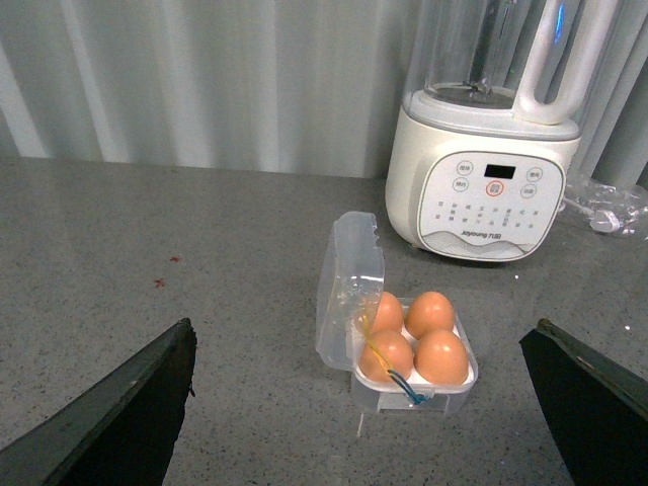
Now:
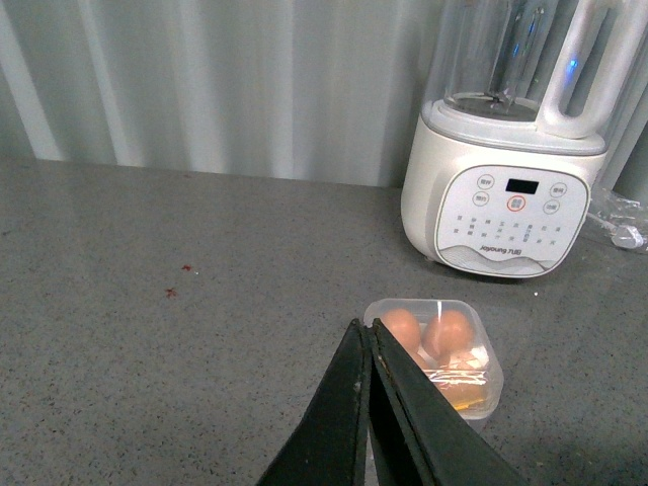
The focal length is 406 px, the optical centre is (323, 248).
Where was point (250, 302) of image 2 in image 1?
[238, 290]
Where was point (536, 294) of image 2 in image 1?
[516, 277]
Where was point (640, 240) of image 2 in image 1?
[616, 224]
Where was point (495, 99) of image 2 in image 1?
[474, 88]
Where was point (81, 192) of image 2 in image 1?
[67, 189]
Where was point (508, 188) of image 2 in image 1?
[487, 174]
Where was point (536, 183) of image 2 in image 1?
[513, 168]
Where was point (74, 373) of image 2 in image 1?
[64, 361]
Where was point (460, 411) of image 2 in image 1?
[440, 388]
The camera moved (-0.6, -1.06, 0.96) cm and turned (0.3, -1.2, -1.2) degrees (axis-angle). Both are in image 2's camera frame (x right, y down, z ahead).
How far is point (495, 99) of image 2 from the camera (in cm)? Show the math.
In image 1: (474, 88)
Lens distortion: small
Without the rotation = (474, 88) rotated by (-0.3, 1.2, 1.2) degrees = (487, 92)
Parallax in x = 487 − 495 = -8 px, too small to triangulate
Depth by eye ≈ 45.8 cm
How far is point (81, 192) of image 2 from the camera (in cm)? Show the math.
In image 1: (67, 189)
Lens distortion: small
Without the rotation = (67, 189) rotated by (-0.3, 1.2, 1.2) degrees = (80, 187)
Parallax in y = 187 − 192 = -5 px, too small to triangulate
Depth by eye ≈ 63.9 cm
